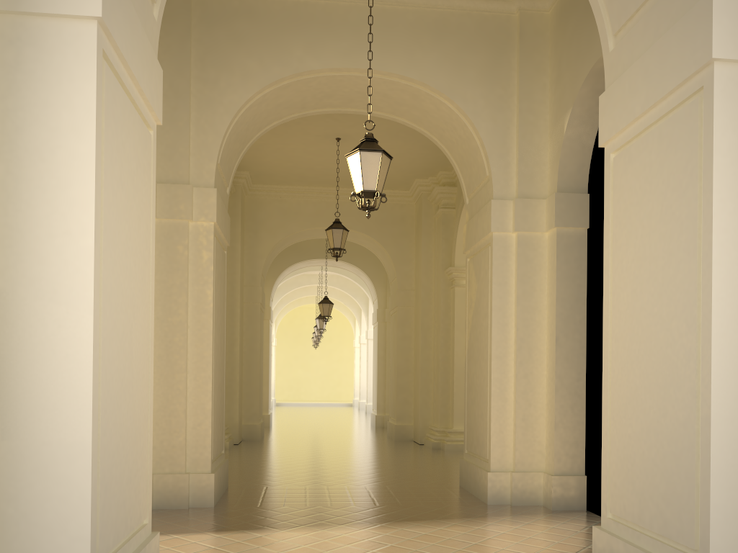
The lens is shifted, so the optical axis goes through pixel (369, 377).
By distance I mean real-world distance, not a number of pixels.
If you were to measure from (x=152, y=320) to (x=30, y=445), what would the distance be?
160 cm

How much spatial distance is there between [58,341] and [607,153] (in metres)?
4.35

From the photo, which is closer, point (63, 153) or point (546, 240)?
point (63, 153)

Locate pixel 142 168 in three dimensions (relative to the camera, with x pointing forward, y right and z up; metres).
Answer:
(4.44, -1.60, 1.47)

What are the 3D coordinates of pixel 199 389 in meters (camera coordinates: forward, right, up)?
(7.91, -2.13, -0.16)

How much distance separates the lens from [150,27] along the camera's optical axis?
4.62 meters

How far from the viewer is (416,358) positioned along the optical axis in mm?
16321

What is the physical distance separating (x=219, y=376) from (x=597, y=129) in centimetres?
580

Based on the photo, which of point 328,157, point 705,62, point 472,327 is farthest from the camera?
point 328,157

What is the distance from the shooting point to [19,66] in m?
3.41

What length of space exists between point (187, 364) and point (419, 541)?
145 inches

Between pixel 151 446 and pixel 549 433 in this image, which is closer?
pixel 151 446

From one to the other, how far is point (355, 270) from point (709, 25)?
18219mm

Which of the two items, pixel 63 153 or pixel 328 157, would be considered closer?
pixel 63 153

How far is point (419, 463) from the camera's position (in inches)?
482

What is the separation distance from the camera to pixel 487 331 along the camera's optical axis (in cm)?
849

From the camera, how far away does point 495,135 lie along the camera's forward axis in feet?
27.3

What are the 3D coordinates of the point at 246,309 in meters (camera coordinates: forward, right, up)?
(16.35, -3.18, 1.74)

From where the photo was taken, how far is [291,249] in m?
20.9

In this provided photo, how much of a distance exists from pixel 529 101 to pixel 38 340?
7.08 m

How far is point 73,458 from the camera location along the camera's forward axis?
11.3ft

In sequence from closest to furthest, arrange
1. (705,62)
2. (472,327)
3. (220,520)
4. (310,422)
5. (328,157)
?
(705,62), (220,520), (472,327), (328,157), (310,422)

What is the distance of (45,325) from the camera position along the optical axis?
135 inches
